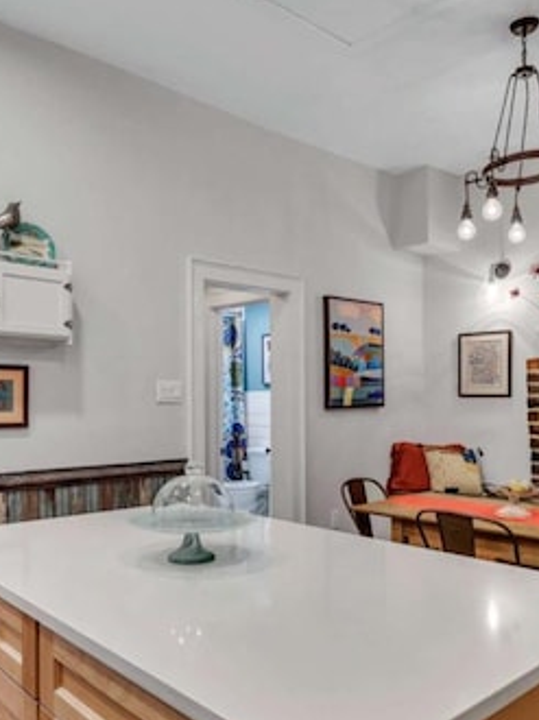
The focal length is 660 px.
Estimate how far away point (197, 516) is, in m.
1.517
